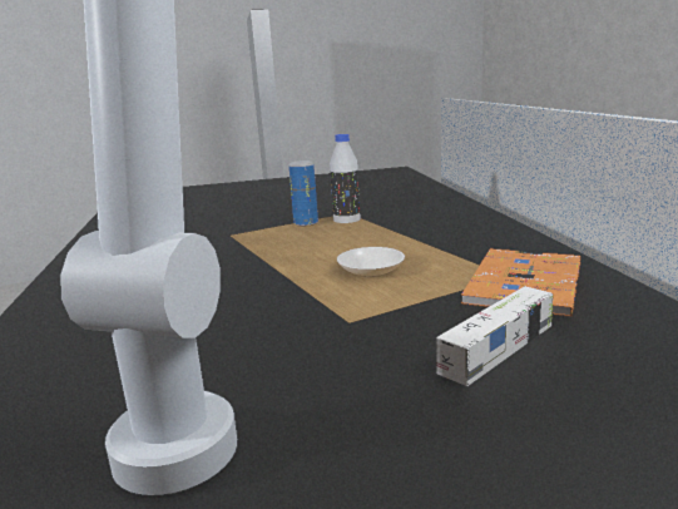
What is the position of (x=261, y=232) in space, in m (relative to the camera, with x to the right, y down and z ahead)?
(-0.162, -0.046, 1.167)

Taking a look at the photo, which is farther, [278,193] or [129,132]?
[278,193]

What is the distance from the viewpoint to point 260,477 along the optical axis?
460 millimetres

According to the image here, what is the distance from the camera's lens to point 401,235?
3.574 ft

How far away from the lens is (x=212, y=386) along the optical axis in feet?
1.964

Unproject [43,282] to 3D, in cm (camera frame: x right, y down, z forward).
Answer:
(-49.9, 4.7, 95.1)

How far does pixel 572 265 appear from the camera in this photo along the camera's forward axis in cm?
84.0

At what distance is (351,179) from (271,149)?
1.148 m

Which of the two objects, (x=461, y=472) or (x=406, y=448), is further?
(x=406, y=448)

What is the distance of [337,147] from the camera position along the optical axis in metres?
1.167

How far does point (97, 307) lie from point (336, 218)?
0.821 m

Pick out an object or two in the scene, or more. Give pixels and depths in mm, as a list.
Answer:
- bottle (345, 182): 1172 mm
- can (303, 193): 1165 mm
- bowl (371, 261): 937 mm
- book (524, 272): 822 mm

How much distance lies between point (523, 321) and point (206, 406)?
0.357 m

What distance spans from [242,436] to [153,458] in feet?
0.309

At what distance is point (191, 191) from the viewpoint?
1640 millimetres

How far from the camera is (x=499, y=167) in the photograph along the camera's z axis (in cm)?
145.4

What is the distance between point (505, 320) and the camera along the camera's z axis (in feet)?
1.986

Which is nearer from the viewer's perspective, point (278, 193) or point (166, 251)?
point (166, 251)
